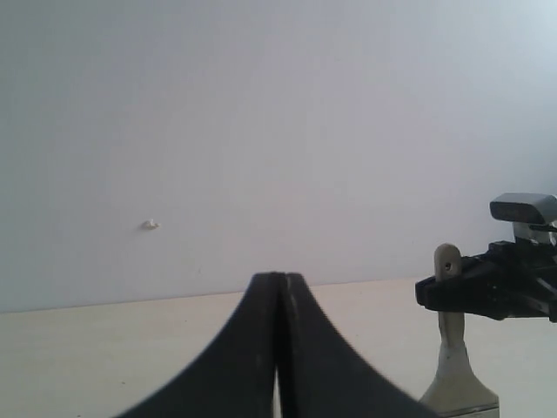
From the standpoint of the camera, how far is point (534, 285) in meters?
0.313

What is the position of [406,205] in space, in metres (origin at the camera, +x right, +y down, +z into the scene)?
(0.238, 0.030, 0.786)

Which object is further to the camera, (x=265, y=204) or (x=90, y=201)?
(x=265, y=204)

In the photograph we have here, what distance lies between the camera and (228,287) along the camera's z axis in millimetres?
711

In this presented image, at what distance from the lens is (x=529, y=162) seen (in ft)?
2.805

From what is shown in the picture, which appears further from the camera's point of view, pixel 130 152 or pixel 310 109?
pixel 310 109

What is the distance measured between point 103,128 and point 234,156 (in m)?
0.185

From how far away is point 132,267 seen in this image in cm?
64.5

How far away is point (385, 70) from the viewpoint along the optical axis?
0.691m

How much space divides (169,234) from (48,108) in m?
0.236

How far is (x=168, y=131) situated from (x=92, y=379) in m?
0.321

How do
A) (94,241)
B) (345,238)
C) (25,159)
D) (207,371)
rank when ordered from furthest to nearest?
(345,238) → (94,241) → (25,159) → (207,371)

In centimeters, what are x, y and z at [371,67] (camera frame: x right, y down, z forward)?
(14.9, -19.3, 68.1)

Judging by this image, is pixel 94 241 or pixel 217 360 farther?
pixel 94 241

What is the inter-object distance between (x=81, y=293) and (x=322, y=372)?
0.644 m

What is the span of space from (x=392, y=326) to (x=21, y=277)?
536 mm

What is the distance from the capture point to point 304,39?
0.631 m

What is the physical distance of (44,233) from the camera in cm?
59.0

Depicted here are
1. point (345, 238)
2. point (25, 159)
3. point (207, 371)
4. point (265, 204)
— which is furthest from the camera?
point (345, 238)

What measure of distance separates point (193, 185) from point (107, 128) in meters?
0.142

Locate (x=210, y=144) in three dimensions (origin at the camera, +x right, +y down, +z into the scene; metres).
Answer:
(-0.098, -0.066, 0.630)

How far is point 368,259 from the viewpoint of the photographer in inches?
31.25

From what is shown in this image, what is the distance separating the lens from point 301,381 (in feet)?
0.223
